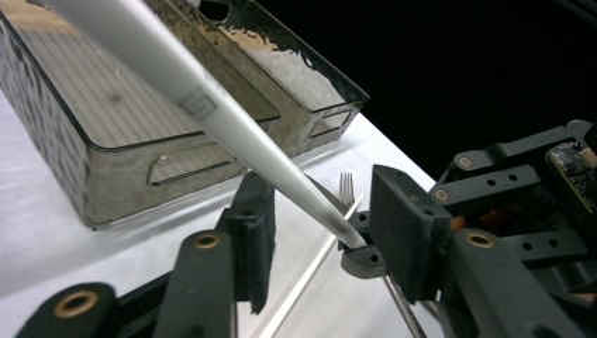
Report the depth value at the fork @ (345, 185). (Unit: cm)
I'd estimate 35.3 cm.

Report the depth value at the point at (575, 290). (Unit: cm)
I'd estimate 11.1 cm.

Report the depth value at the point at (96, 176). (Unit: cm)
I'd estimate 17.2 cm.

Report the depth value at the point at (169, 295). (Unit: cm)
I'd estimate 5.5 cm.

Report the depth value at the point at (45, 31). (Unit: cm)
I'd estimate 31.2 cm.

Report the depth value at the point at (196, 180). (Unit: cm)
I'd estimate 25.0 cm.

